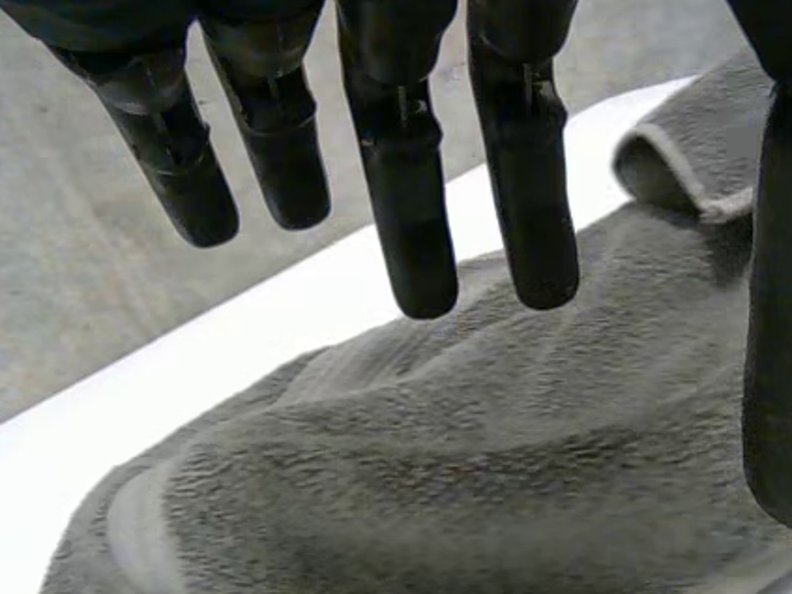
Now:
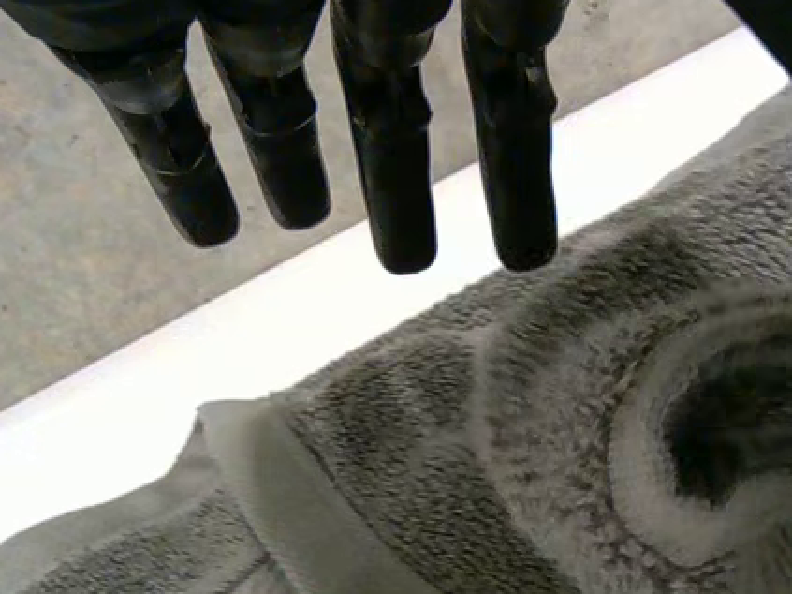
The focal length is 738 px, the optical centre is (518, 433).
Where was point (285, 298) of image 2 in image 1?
out of view
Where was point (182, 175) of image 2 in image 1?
on the gripper
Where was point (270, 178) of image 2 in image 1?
on the gripper
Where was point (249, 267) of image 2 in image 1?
out of view
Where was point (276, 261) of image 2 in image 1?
out of view
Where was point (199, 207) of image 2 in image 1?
on the gripper
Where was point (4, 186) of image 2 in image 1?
out of view
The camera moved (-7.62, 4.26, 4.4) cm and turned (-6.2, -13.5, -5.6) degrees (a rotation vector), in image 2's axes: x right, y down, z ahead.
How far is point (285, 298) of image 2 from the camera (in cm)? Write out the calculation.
In image 1: out of view, so can't triangulate
Depth by eye ≈ 54.6 cm
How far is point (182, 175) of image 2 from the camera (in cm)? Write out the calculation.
In image 1: it moves with the camera, so can't triangulate
Depth by eye ≈ 15.1 cm
